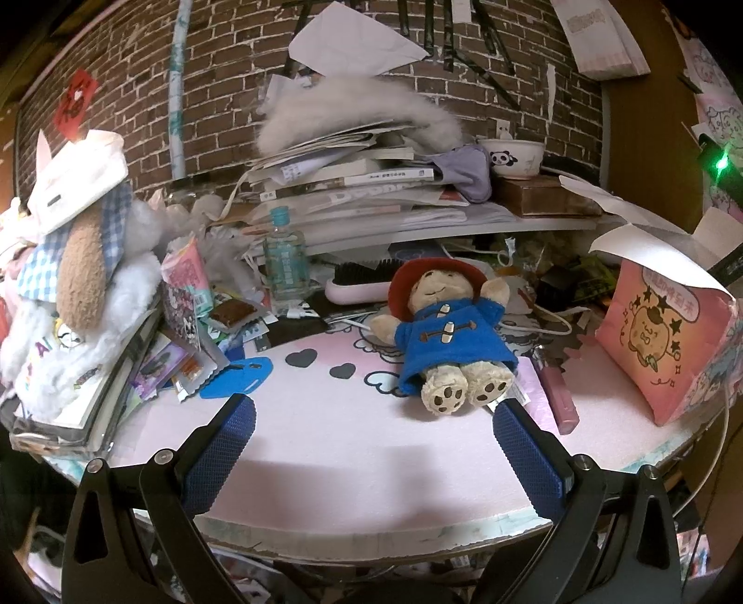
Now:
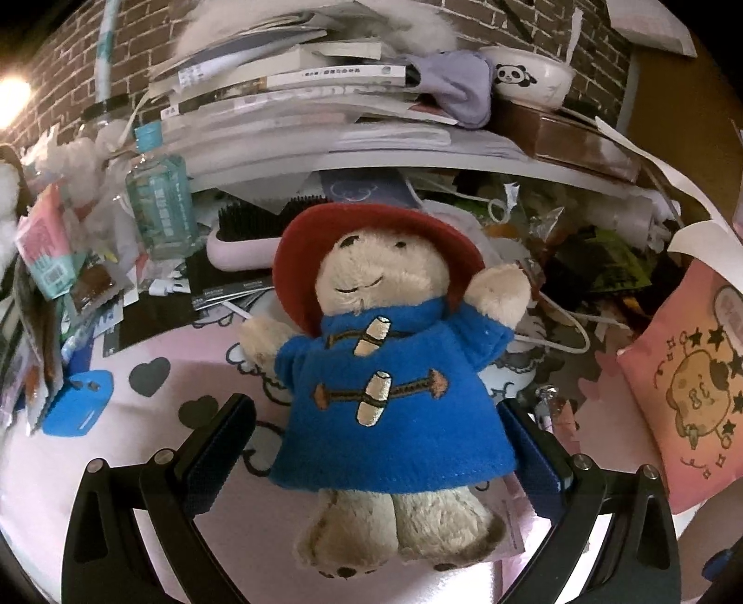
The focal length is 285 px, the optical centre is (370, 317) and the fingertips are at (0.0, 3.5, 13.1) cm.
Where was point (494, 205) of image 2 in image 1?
[501, 255]
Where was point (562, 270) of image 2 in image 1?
[546, 287]
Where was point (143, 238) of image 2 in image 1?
[268, 284]
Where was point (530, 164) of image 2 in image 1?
[519, 222]
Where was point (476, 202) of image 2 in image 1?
[489, 255]
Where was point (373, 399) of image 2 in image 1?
[447, 332]
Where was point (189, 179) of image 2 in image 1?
[306, 246]
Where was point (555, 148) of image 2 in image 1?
[535, 207]
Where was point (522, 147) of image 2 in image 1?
[513, 211]
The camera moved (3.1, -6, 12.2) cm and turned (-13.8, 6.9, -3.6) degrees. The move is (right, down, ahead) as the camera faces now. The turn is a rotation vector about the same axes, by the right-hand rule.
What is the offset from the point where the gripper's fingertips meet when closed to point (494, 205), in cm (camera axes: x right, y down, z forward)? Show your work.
Same point in image 1: (501, 255)
Lens distortion: too large to triangulate
Depth by eye ≈ 26.2 cm
Right of the camera ≈ 13.0 cm
Down from the camera ≈ -11.7 cm
Offset = (right, down, depth) − fingertips = (13.0, -11.7, 26.2) − (0.0, 3.5, 13.1) = (13.0, -15.2, 13.1) cm
Between the fingers? no
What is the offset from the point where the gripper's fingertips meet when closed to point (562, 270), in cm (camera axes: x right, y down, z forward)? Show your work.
Same point in image 1: (546, 287)
Lens distortion: too large to triangulate
Depth by eye ≈ 18.5 cm
Right of the camera ≈ 15.0 cm
Down from the camera ≈ -3.7 cm
Offset = (right, down, depth) − fingertips = (15.0, -3.7, 18.5) − (0.0, 3.5, 13.1) = (15.0, -7.2, 5.4) cm
Between the fingers? no
